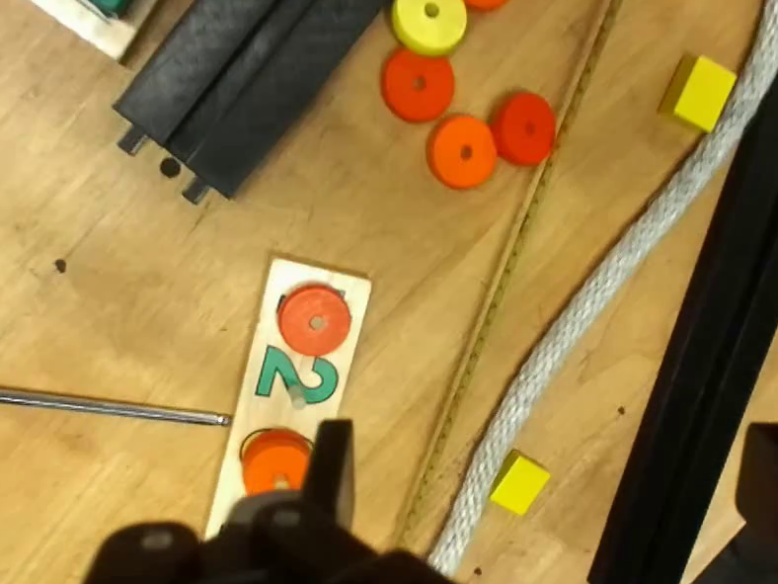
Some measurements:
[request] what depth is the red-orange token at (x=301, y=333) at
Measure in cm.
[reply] 36.5 centimeters
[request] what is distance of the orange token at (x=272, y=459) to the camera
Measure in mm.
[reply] 371 millimeters
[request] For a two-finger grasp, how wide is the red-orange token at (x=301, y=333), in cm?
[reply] 3.6 centimeters
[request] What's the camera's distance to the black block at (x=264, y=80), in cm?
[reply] 33.1 centimeters
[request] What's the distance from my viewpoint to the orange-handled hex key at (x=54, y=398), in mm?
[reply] 355 millimeters
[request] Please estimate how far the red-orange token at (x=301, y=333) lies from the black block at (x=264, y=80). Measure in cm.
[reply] 12.0 centimeters
